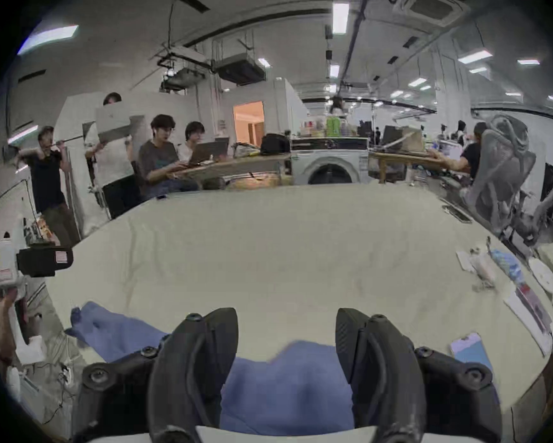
Of the spot at pixel (262, 230) and the spot at pixel (368, 167), the more distant from the viewpoint is the spot at pixel (368, 167).
The depth of the spot at pixel (271, 192) is 0.99 m.
The depth of the spot at pixel (251, 152) is 1.40 m.
Going straight from the spot at pixel (262, 230) to the spot at pixel (390, 106) covers 8.72 m.
The spot at pixel (320, 83) lies at roughly 6.06 m from the camera.
